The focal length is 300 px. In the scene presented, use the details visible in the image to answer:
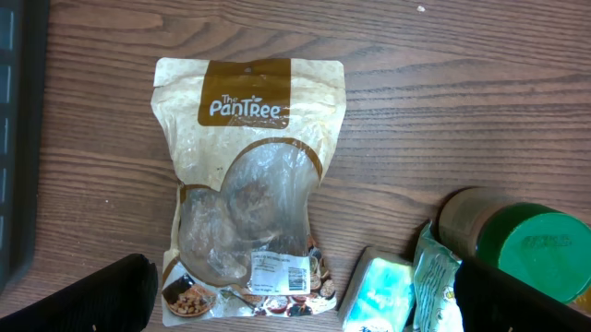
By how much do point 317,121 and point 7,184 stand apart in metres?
0.233

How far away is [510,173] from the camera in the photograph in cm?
27.0

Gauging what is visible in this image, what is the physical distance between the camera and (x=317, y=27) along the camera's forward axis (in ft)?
0.827

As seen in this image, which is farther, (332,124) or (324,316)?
(324,316)

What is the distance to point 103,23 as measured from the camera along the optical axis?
0.816 feet

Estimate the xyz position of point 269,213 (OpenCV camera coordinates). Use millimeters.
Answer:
(-22, 37, 236)

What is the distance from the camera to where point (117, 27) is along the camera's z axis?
24.9cm

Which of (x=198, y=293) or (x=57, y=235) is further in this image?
(x=57, y=235)

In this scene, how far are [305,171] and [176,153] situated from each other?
98 mm

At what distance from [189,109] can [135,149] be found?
0.249 ft

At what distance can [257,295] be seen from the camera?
253 mm

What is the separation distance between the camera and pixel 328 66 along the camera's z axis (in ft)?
0.824

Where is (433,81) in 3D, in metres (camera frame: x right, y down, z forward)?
(0.118, -0.074, 0.259)

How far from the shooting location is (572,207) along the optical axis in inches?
10.81

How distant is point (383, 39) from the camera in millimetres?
254

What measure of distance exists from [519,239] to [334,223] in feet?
0.447

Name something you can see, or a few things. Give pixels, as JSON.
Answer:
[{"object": "tan-and-clear plastic snack pouch", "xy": [249, 184]}]
